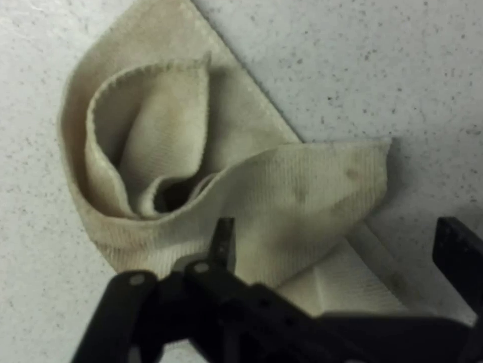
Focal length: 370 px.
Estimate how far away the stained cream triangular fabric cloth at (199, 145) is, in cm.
18.0
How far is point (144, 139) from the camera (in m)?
0.182
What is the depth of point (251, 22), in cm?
17.4
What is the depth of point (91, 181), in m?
0.174
